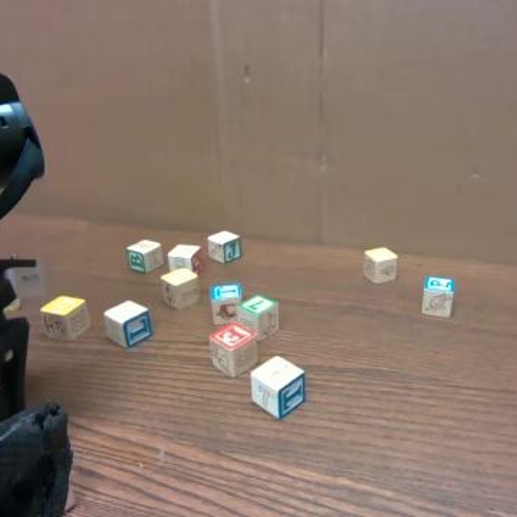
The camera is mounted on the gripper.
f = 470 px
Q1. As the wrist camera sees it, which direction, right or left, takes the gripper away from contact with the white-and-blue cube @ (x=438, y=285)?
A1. left

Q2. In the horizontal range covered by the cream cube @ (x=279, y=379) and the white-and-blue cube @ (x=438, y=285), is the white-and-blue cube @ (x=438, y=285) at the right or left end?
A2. right

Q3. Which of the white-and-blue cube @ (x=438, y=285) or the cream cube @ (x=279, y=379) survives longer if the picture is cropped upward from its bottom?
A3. the white-and-blue cube

